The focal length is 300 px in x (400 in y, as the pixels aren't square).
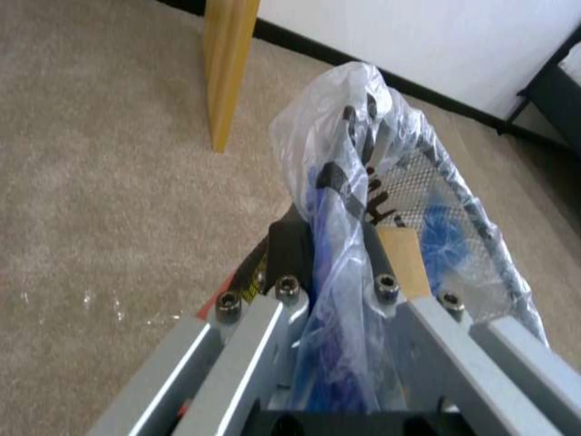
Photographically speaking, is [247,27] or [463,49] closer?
[247,27]

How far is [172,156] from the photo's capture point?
0.607m

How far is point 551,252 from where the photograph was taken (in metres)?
1.145

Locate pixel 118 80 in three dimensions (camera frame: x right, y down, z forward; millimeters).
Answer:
(-382, -227, 648)

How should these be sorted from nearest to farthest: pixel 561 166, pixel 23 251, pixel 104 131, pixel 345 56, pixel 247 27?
pixel 23 251 < pixel 247 27 < pixel 104 131 < pixel 345 56 < pixel 561 166

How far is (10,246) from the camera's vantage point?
0.409 meters

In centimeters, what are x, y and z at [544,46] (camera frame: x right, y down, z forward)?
(119.7, -59.9, 136.9)

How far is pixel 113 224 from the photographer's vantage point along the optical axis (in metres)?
0.485

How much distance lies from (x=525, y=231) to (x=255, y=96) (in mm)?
1112

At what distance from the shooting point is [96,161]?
1.733 ft

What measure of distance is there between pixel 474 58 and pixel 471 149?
305 mm

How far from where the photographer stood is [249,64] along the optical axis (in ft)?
2.984

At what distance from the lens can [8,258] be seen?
0.401m

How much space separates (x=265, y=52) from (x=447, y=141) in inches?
32.73

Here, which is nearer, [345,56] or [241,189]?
[241,189]

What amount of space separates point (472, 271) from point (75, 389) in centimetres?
44.5

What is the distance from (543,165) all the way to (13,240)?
7.316 ft

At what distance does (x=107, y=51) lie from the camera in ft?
2.237

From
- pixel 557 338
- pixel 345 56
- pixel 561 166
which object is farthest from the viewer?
pixel 561 166

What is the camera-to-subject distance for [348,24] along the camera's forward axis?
1.076 m

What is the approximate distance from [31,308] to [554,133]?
2.483 meters

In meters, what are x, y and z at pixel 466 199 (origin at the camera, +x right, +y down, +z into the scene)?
(0.118, -0.009, 0.196)

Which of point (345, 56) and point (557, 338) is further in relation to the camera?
point (345, 56)
